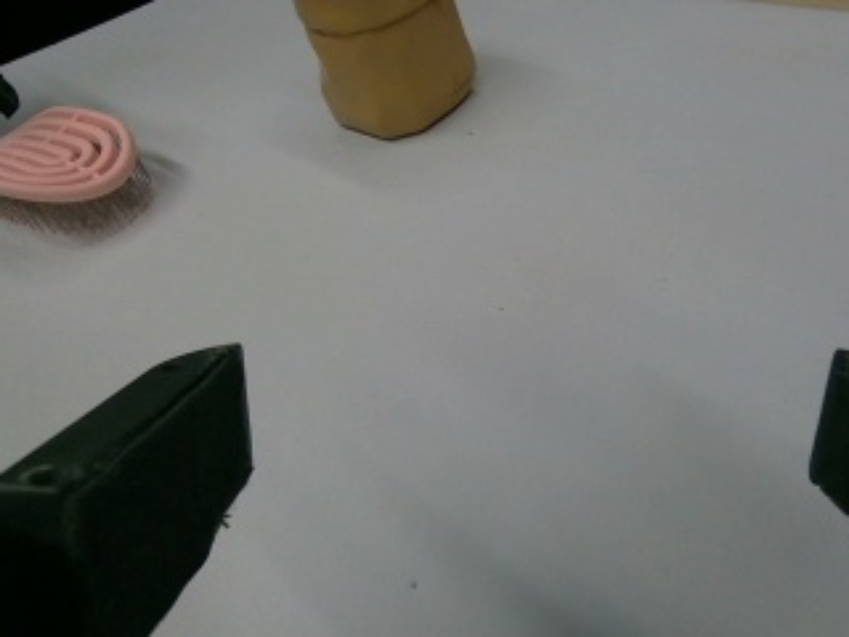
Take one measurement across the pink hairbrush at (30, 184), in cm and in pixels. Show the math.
True size ~ 5.7 cm
Edge pixels: (30, 120), (30, 224)
Size in pixels = 224 - 120 = 104 px
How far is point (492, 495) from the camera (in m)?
0.167
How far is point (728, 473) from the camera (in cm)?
16.0
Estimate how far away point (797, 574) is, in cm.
14.0
